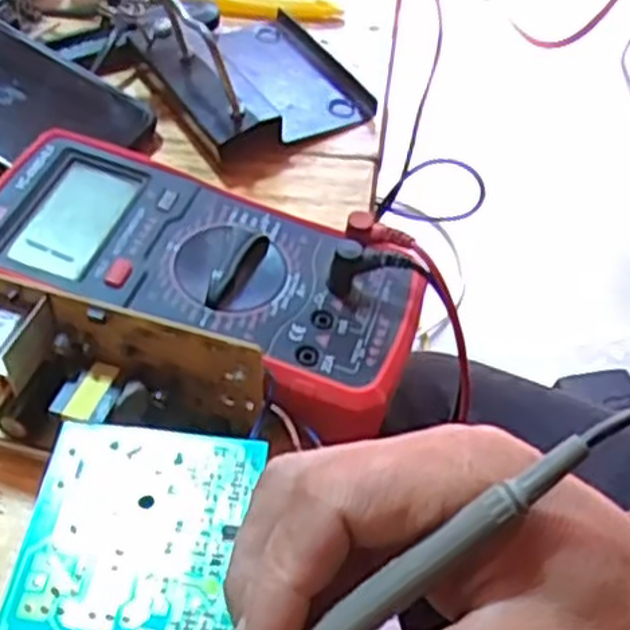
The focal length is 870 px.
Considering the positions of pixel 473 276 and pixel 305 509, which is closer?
pixel 305 509

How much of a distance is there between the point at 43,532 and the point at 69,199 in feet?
0.49

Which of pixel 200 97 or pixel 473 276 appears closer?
pixel 200 97

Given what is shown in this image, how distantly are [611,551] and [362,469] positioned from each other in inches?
2.67

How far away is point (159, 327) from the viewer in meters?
0.31

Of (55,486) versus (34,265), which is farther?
(34,265)

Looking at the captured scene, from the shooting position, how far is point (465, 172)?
31.00 inches

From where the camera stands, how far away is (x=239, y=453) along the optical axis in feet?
0.97

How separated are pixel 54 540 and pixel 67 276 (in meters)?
0.11

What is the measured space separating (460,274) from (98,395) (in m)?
0.90

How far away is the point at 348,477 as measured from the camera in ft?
0.73

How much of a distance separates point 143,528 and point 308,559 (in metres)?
0.08

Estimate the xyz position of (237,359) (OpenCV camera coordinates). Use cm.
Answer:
(-2.7, 1.6, 30.8)

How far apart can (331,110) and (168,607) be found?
0.975ft

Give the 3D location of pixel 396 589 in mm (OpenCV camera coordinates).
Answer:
(20, 68, 217)

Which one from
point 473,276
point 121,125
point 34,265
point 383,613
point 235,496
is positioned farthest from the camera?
point 473,276

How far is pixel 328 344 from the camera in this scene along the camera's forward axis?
33.5cm

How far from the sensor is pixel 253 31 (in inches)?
20.38

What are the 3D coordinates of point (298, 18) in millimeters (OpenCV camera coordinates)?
(-10, -181, 532)

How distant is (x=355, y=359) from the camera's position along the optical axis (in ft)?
1.09

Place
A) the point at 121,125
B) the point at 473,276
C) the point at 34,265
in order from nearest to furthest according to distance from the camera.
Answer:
the point at 34,265
the point at 121,125
the point at 473,276

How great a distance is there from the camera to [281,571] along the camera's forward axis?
21.6 cm

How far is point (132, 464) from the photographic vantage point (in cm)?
29.2
